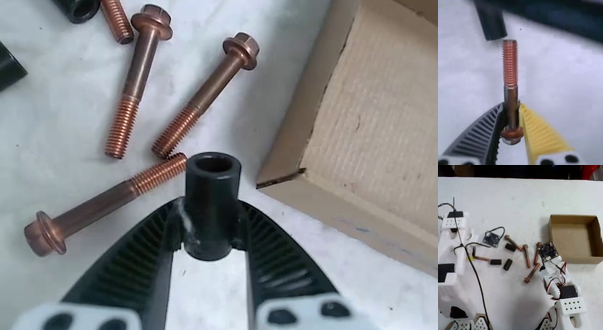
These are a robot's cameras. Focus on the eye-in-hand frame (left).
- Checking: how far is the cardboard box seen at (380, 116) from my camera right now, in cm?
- 21.3 centimeters
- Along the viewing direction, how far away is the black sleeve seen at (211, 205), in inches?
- 4.7 inches
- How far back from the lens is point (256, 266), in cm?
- 9.8 centimeters
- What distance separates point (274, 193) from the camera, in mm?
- 182 millimeters
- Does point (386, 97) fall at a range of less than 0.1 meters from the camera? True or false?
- false
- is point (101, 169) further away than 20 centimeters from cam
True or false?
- false
